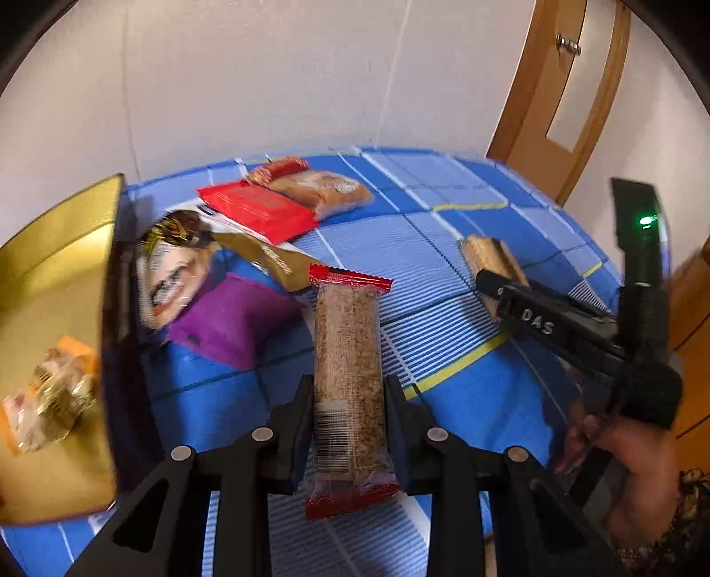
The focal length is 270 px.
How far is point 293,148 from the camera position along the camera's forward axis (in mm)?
364

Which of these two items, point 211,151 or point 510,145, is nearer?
point 211,151

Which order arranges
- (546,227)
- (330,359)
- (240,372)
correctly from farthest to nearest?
(546,227) → (240,372) → (330,359)

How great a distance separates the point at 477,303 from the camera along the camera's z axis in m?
0.202

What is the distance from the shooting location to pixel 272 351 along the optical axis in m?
0.151

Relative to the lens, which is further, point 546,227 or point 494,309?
point 546,227

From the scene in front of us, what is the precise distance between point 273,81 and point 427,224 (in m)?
0.289

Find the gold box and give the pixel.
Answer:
(58, 248)

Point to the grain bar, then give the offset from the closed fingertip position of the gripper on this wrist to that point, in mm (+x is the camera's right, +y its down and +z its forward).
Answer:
(347, 355), offset (-1, -15, -12)

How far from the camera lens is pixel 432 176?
34.2cm

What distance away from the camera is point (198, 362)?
0.138 meters

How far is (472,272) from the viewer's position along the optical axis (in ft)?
0.731

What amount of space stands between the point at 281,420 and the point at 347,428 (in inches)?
1.11

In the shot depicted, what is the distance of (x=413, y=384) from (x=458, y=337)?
0.052 meters

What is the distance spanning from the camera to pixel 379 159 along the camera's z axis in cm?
34.4

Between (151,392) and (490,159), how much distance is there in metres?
0.697

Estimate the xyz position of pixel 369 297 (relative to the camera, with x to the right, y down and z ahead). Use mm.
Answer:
(10, -6, 138)

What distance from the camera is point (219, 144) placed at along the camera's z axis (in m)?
0.300

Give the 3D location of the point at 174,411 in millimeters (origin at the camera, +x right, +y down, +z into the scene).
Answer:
(-95, 55, 118)
